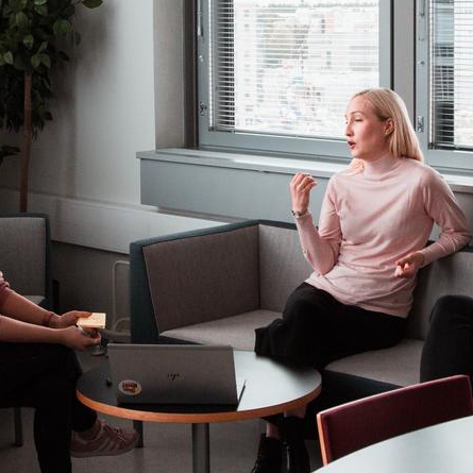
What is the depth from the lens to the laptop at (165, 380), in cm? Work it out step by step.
Edges: (108, 376), (236, 376)
Real span parallel to the image plane ≈ 35.3 cm
Apparent span = 236 - 108 = 128 px
Focal length ≈ 1200 px
Distance from the camera = focal length * real span / apparent span = 1200 * 35.3 / 128 = 330.9 cm
